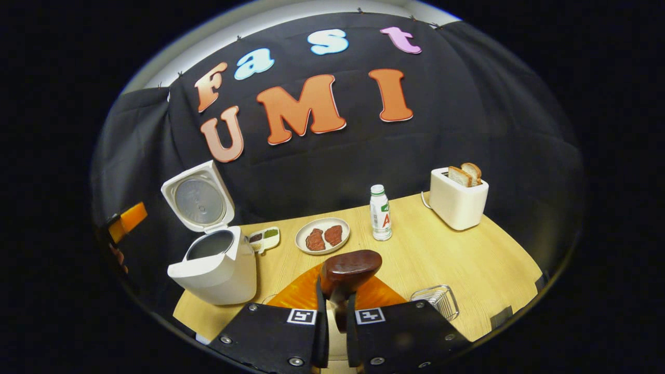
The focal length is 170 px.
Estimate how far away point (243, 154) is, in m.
0.72
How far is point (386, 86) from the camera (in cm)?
59.8
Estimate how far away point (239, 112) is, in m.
0.62
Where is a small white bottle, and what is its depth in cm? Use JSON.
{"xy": [380, 206], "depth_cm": 46.0}
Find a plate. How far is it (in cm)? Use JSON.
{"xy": [322, 224], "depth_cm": 67.2}
